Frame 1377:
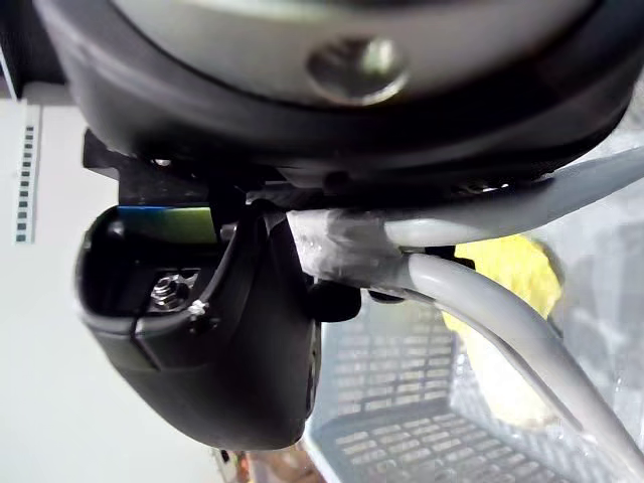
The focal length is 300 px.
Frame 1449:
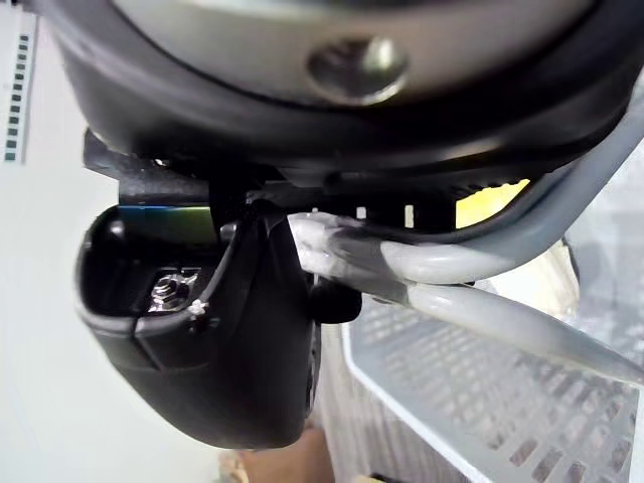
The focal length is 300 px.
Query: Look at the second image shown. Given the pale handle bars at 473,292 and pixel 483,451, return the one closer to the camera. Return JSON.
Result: {"value": "pale handle bars at 473,292"}
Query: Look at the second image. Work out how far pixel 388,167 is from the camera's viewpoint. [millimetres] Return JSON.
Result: {"value_mm": 56}
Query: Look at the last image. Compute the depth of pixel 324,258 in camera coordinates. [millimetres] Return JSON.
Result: {"value_mm": 92}
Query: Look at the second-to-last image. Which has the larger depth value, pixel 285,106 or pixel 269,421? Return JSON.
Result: {"value": "pixel 269,421"}
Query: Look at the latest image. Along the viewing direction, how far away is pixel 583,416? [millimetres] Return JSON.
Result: {"value_mm": 206}
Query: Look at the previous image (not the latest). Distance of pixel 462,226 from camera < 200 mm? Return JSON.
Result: {"value": true}
